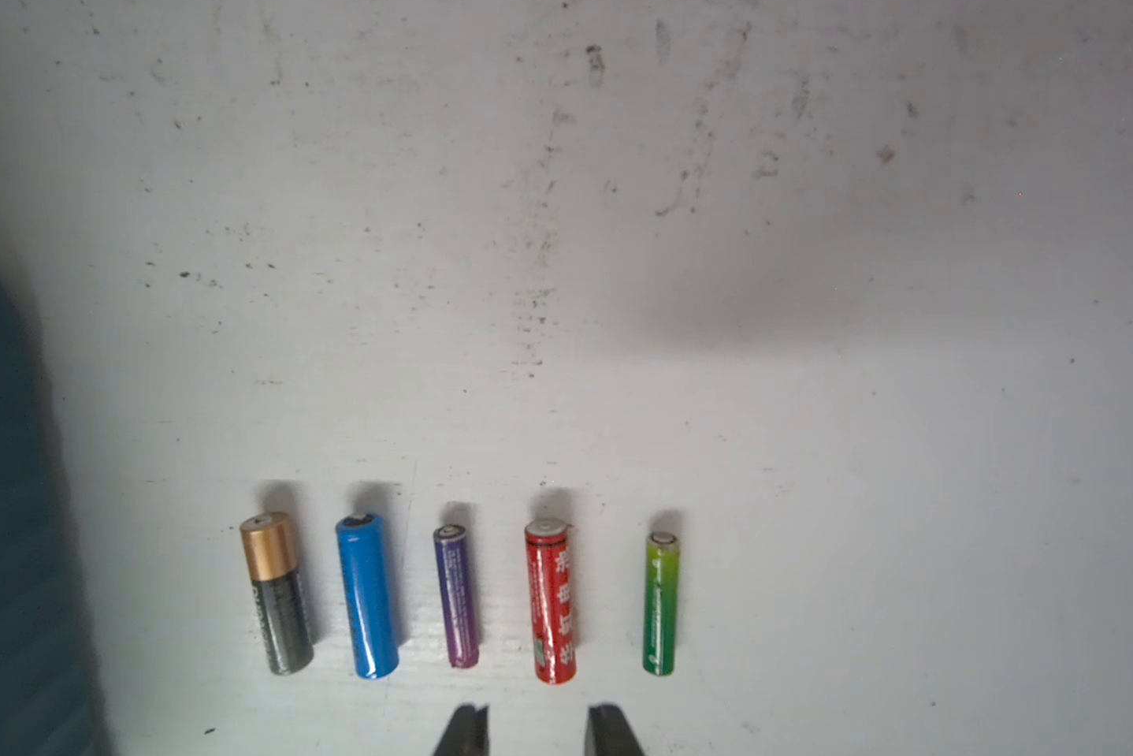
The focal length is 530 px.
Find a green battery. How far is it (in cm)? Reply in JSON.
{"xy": [661, 579], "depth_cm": 16.1}
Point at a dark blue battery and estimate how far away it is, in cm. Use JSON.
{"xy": [362, 549], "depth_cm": 16.0}
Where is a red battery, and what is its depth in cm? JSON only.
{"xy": [546, 536], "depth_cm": 15.6}
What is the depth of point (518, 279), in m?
0.150
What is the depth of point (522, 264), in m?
0.149
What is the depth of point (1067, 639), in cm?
16.9
